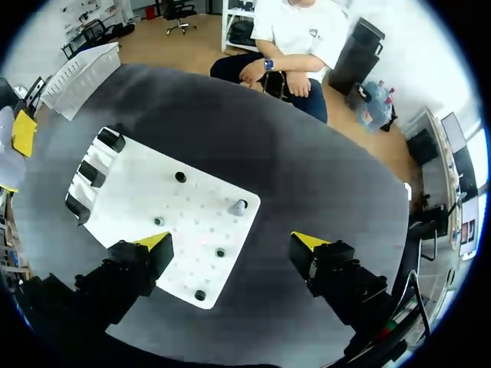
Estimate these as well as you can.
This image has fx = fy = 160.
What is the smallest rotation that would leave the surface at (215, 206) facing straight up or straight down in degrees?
0
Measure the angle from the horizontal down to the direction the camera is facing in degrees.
72
